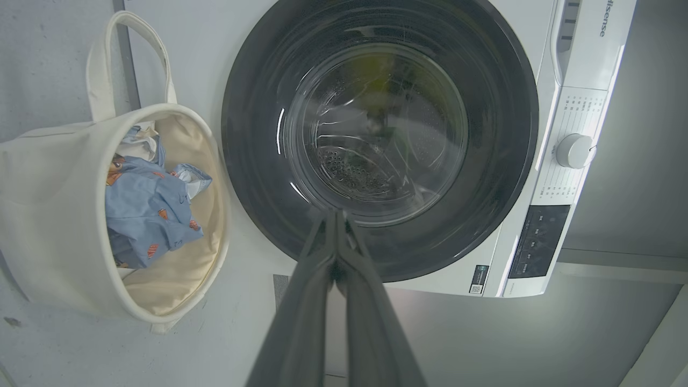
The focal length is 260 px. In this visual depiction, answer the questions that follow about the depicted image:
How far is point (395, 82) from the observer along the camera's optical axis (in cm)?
43.2

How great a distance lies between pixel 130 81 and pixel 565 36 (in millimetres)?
716

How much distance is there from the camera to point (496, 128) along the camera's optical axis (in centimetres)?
39.4

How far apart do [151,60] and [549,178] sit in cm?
72.0

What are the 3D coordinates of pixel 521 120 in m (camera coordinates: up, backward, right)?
(0.098, -0.374, 0.262)

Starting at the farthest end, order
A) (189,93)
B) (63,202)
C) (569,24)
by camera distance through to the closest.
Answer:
(189,93) → (569,24) → (63,202)

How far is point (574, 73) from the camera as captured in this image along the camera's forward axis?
0.378 m

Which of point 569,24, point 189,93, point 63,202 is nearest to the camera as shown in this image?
point 63,202

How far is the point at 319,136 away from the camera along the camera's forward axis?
0.474 meters

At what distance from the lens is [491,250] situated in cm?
48.3

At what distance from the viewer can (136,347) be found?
21.95 inches

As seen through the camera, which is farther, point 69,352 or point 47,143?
point 69,352

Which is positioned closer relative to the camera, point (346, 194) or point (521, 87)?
point (521, 87)

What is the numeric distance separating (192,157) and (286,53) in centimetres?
24.5

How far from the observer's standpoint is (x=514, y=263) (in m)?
0.490

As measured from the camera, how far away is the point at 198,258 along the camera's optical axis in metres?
0.478

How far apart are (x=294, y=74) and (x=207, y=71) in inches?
6.50

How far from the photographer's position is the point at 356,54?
16.46 inches

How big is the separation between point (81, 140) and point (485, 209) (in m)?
0.536

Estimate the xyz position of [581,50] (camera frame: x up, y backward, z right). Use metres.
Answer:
(0.203, -0.366, 0.354)

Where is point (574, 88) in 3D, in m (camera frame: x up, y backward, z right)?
(0.151, -0.384, 0.357)

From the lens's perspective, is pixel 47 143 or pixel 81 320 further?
pixel 81 320

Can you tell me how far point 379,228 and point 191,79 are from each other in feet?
1.401
